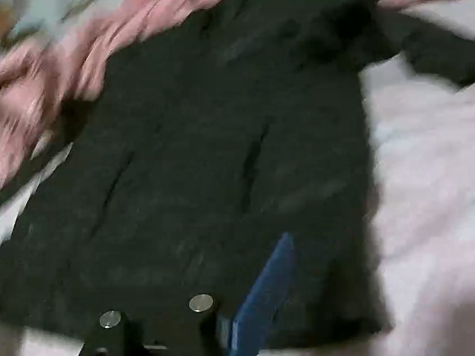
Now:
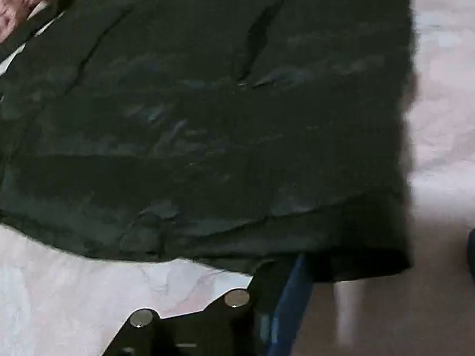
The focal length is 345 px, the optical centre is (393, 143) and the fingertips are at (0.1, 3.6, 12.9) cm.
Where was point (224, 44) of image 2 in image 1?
[223, 178]
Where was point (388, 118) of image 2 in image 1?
[356, 229]
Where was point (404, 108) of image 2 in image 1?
[370, 216]
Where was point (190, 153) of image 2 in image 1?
[214, 279]
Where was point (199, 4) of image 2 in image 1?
[194, 142]
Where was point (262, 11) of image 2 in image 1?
[249, 146]
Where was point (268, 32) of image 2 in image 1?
[258, 165]
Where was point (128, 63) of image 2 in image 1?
[144, 203]
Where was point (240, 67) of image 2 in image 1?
[241, 200]
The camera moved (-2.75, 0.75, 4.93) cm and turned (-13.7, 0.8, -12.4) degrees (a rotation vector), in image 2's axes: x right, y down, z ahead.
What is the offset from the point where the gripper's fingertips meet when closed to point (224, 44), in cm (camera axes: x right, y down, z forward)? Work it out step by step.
Match in image 1: (223, 178)
Lens distortion: too large to triangulate
Depth ≈ 20.1 cm
Right of the camera ≈ -11.2 cm
Down from the camera ≈ -6.6 cm
Offset = (right, down, depth) - fingertips = (-11.2, -6.6, 20.1) - (0.1, 3.6, 12.9) = (-11.3, -10.2, 7.2) cm
Between the fingers? no
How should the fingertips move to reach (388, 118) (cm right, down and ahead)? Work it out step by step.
Match in image 1: (356, 229)
Lens distortion: small
With the camera's turn undone = (356, 229) rotated by (13.7, -0.8, 12.4) degrees = (344, 135)
Parallax in x = 344 - 388 = -44 px
Pixels from centre = 344 - 393 = -49 px
Depth = (focal length × move right - pixels from centre × move ahead) / parallax = (345 × (-2.75) - (-49) × 4.93) / (-44) = (-948.75 - (-241.57)) / (-44) = -707.18 / (-44) = 16.1 cm
Right of the camera = (x - centre x) × depth / focal length = (388 - 393) × 16.1 / 345 = -0.2 cm
Down from the camera = (y - centre y) × depth / focal length = (118 - 143) × 16.1 / 345 = -1.2 cm
Offset = (right, down, depth) - fingertips = (-0.2, -1.2, 16.1) - (0.1, 3.6, 12.9) = (-0.3, -4.8, 3.2) cm
Between the fingers? no
